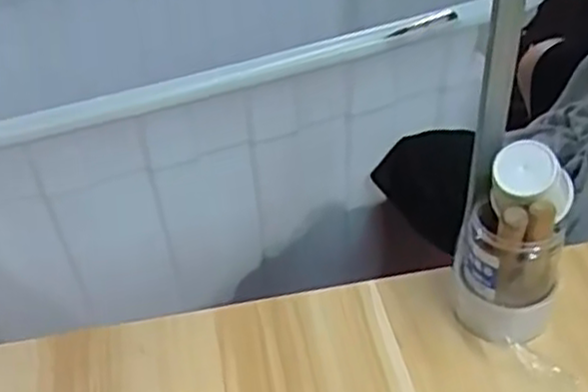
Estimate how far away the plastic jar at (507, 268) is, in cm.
62.7
